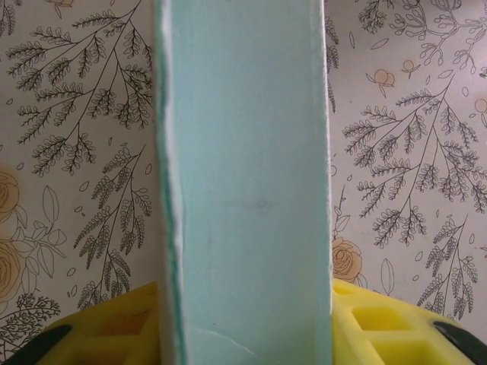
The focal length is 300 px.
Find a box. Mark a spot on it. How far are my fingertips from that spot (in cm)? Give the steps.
Where the fingertips would meet: at (251, 291), depth ≈ 9.4 cm
Box: at (247, 175), depth ≈ 6.6 cm
Forward = object depth - fingertip depth = 6.6 - 9.4 = -2.8 cm
Right of the fingertips ≈ -0.1 cm
Down from the fingertips ≈ -3.6 cm
Distance = sqrt(forward^2 + right^2 + down^2) = sqrt((-2.8)^2 + (-0.1)^2 + (-3.6)^2) = 4.6 cm
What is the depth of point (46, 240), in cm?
16.3
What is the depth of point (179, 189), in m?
0.065
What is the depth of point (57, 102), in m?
0.169
